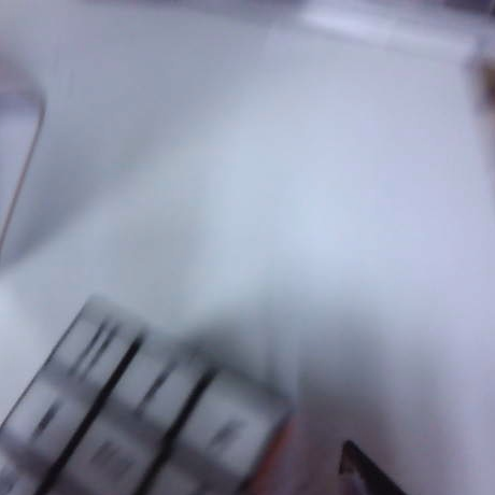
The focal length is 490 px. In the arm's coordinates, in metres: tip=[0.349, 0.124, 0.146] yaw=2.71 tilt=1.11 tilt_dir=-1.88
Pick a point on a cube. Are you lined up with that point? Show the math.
Cube: at (124, 432)
Spot straight below the gripper: (158, 453)
Gap right in the image ≈ -0.008 m
Gap up in the image ≈ 0.004 m
Image right, in the arm's axes = (cos(yaw), sin(yaw)) = (cos(2.71), sin(2.71)) = (-0.908, 0.418)
Image up, in the arm's axes = (-sin(yaw), cos(yaw)) = (-0.418, -0.908)
Move = gap right × image right + gap up × image up = -0.008 × (-0.908, 0.418) + 0.004 × (-0.418, -0.908) = (0.006, -0.007) m
Goal = tip + move = (0.349, 0.124) + (0.006, -0.007) = (0.355, 0.117) m
Length of the move = √(0.006² + (-0.007)²) = 0.009 m
Lined up (within 0.02 m)? 0.009 < 0.02, so yes
